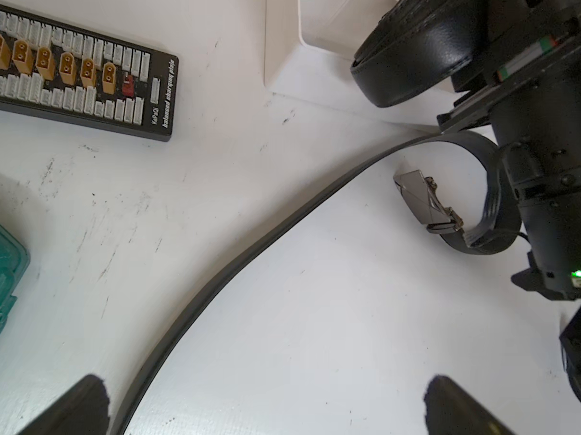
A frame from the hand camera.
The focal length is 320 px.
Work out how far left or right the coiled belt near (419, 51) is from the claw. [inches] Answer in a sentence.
With respect to the gripper tips, the lateral displacement of the coiled belt near (419, 51) is 3.9 in right.
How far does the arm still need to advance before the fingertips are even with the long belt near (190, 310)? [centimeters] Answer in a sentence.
To be level with the long belt near (190, 310), the gripper must still advance 13.5 cm.
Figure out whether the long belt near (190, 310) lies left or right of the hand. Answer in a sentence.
With respect to the fingers, the long belt near (190, 310) is located on the left.
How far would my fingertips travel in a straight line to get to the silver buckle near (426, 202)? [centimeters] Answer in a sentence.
The Euclidean distance from the gripper fingertips to the silver buckle near (426, 202) is 32.8 cm.
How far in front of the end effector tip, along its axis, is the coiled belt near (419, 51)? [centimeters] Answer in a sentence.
Only counting the approach direction, the coiled belt near (419, 51) is forward of the fingertip plane by 16.5 cm.
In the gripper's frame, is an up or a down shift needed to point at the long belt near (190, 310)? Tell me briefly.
It's down in the gripper's frame.
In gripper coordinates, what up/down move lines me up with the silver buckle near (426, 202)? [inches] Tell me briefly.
It's 2.7 in down in the gripper's frame.
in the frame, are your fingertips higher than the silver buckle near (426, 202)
No.
